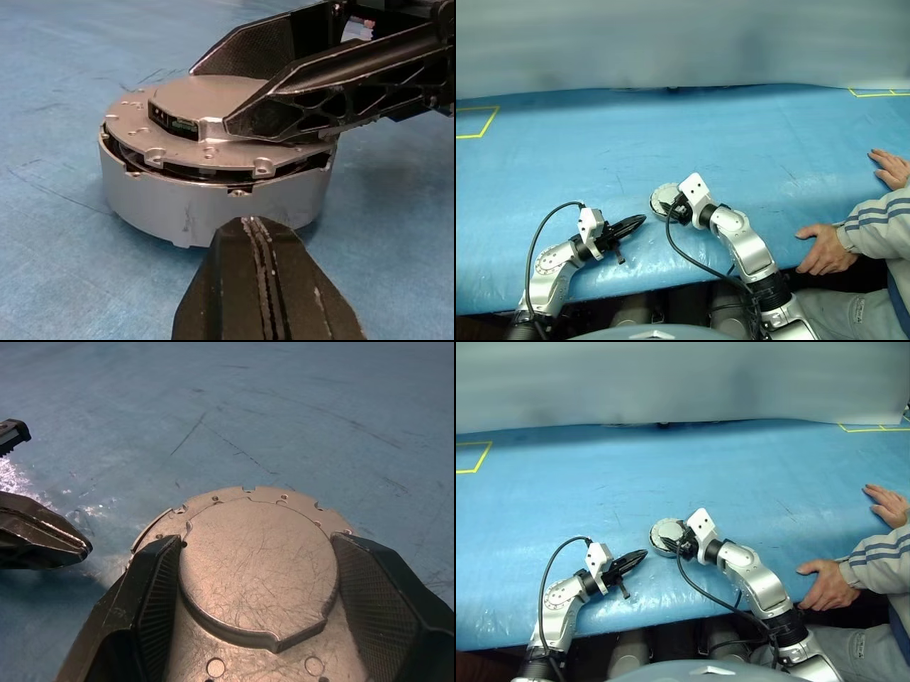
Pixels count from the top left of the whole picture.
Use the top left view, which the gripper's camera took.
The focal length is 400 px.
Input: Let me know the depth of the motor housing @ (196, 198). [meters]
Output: It's about 0.126 m away.
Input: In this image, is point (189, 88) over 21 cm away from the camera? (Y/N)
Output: N.
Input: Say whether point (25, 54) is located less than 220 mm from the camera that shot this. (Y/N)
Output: N.
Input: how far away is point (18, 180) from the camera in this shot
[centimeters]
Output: Its depth is about 16.9 cm.
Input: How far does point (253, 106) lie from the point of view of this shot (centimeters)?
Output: It's roughly 13.0 cm from the lens.
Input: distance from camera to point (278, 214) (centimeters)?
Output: It's roughly 13.8 cm from the lens.
